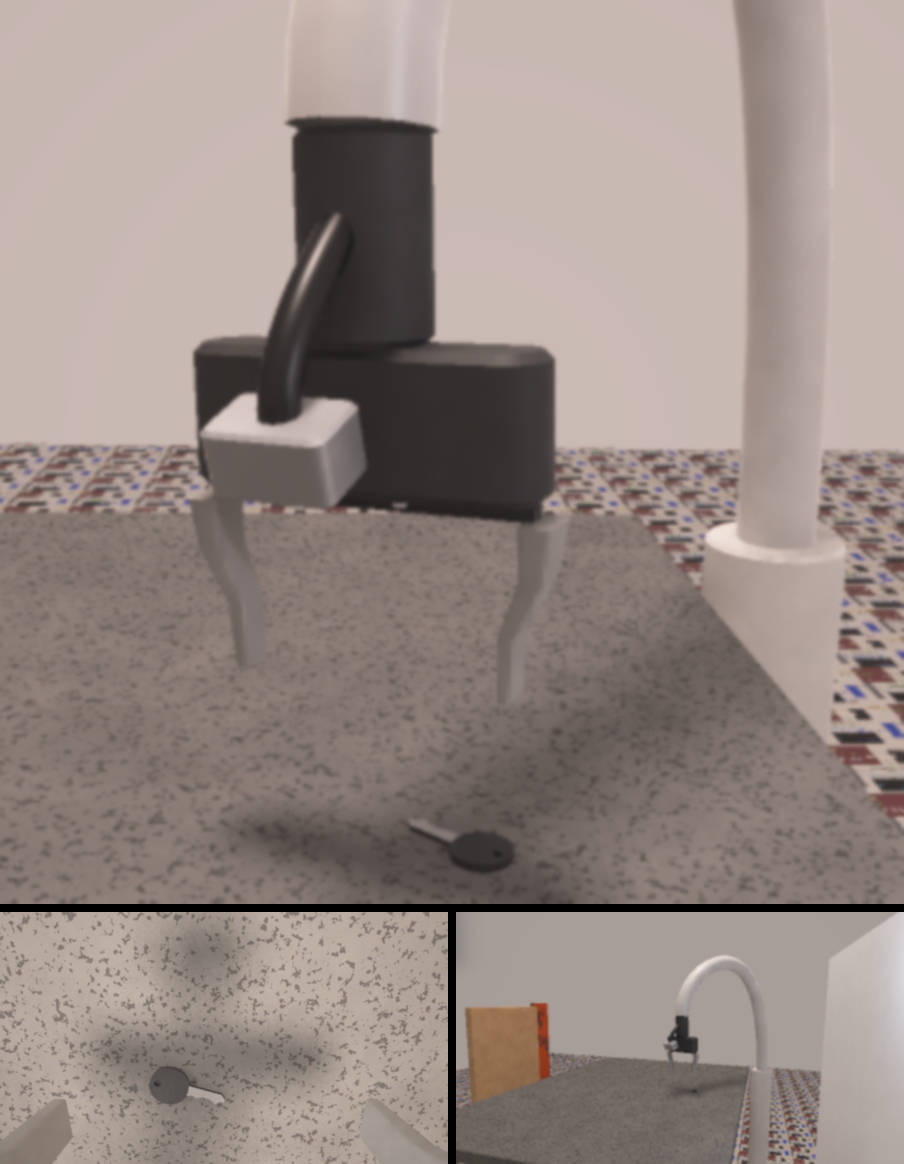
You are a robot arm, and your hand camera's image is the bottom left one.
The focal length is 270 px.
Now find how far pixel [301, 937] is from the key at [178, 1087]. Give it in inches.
about 4.3 inches

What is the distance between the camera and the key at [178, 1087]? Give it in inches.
about 6.5 inches

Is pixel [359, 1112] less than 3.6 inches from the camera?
no

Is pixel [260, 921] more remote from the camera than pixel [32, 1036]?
no

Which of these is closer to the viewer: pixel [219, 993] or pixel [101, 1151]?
pixel [219, 993]

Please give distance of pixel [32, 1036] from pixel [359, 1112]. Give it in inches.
about 8.0 inches

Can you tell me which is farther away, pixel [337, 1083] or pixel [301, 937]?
pixel [337, 1083]

